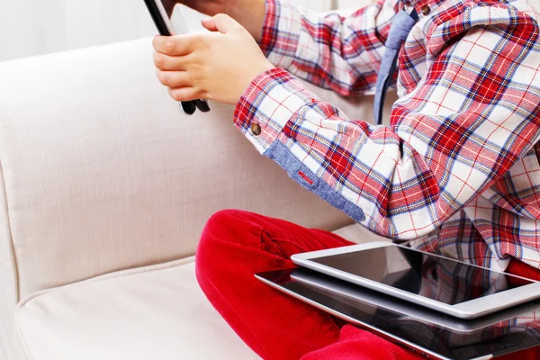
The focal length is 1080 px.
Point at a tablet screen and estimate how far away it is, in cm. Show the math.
Location: (422, 273)
Edges: (312, 258), (528, 283)
Span in pixels = √((528 − 312)² + (283 − 258)²) = 217 px
Physical span ≈ 17.7 cm
Depth = focal length × physical span / span in pixels = 1080 × 17.7 / 217 = 88.1 cm
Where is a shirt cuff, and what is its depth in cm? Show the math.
Location: (270, 106)
Edges: (246, 136), (293, 76)
Span in pixels = √((293 − 246)² + (136 − 76)²) = 76 px
Physical span ≈ 6.4 cm
Depth = focal length × physical span / span in pixels = 1080 × 6.4 / 76 = 90.9 cm
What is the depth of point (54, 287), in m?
0.986
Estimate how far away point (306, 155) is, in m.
0.896
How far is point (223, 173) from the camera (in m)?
1.059
